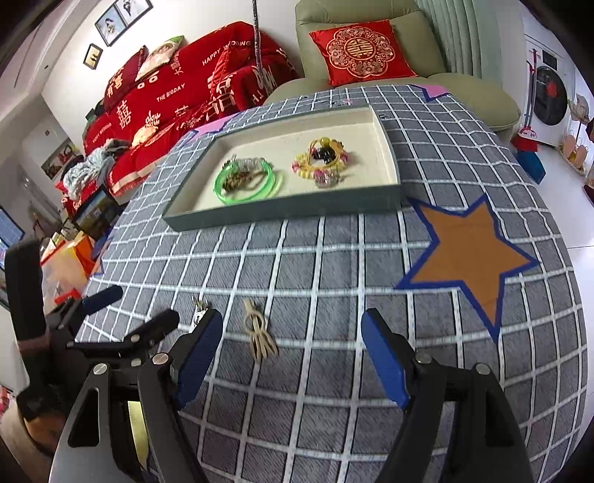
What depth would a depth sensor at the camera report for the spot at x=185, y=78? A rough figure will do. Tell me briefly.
Roughly 118 centimeters.
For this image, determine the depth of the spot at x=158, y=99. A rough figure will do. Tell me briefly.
Roughly 130 centimeters.
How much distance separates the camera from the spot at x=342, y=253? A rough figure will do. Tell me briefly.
Maybe 20 centimeters.
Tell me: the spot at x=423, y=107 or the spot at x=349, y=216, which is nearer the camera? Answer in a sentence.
The closer one is the spot at x=349, y=216.
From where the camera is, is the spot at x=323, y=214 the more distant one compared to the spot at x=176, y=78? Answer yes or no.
no
